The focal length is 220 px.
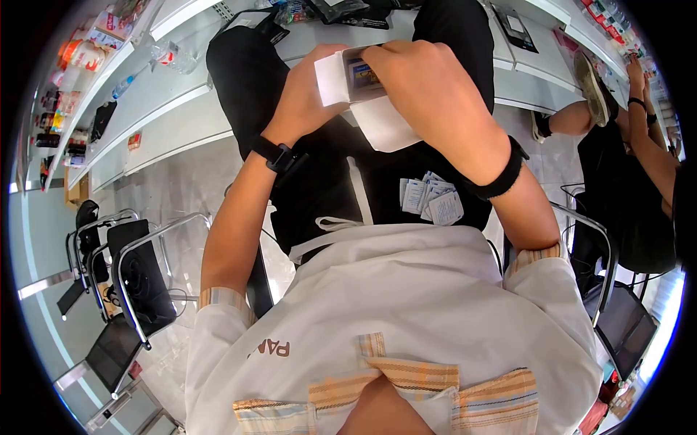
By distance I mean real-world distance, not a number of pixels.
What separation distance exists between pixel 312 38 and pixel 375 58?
1.642 ft

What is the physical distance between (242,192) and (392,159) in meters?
0.213

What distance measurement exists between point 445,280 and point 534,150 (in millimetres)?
1257

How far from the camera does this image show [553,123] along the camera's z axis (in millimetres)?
770

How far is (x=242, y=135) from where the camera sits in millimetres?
342

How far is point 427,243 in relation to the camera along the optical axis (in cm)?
30.3

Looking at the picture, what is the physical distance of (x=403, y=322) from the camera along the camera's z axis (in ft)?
0.672

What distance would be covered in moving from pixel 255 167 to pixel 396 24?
1.847ft

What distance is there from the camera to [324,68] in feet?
0.497

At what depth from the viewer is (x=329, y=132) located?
1.088 ft

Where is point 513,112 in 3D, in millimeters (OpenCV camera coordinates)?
(909, -580, 902)

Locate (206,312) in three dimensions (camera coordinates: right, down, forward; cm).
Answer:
(-18.3, 12.3, 22.0)

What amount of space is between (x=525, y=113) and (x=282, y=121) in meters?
1.370

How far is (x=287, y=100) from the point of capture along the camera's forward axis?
23.1 cm

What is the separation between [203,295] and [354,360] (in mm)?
214

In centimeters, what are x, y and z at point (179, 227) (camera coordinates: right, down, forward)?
(-106.6, 7.6, 109.8)

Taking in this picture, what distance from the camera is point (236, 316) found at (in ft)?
0.763

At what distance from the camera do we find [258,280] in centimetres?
34.0
